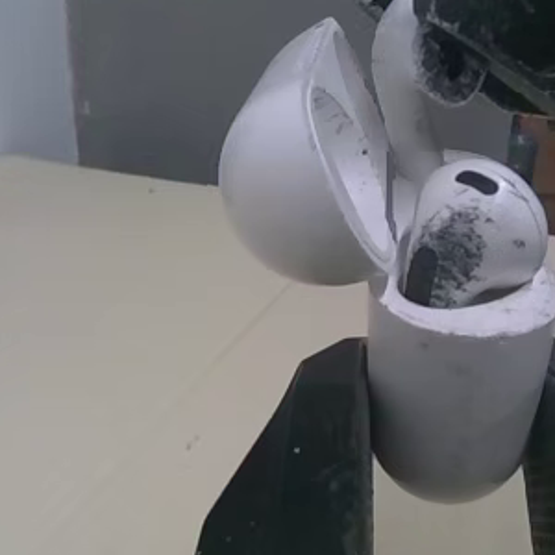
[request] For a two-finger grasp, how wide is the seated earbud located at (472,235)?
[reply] ~1.3 centimetres
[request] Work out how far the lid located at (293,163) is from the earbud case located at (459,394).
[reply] ~2.8 centimetres
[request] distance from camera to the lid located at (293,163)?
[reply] ~7.0 centimetres
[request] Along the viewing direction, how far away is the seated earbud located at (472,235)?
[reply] ~7.0 centimetres
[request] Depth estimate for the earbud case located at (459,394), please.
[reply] ~7.3 centimetres
